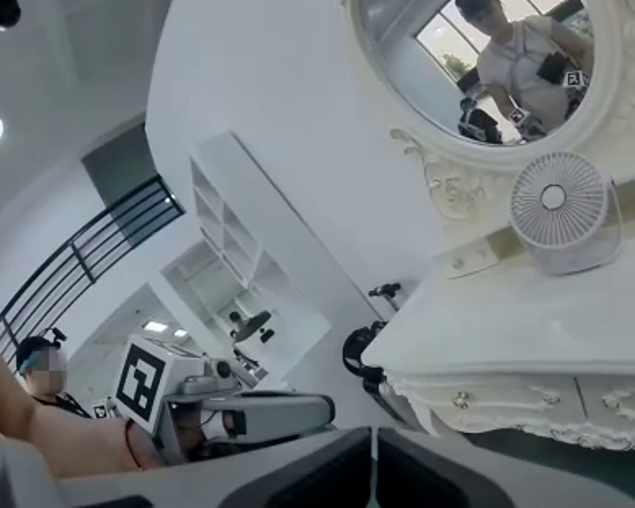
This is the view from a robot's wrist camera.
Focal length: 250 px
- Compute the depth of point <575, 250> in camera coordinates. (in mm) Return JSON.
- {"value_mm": 230}
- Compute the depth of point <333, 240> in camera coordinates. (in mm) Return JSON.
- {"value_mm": 1221}
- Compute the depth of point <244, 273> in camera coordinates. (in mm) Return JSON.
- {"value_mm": 1869}
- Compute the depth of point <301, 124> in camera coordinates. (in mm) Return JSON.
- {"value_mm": 955}
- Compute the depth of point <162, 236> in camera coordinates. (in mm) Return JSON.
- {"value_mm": 3465}
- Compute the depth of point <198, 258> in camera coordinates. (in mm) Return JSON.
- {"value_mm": 3867}
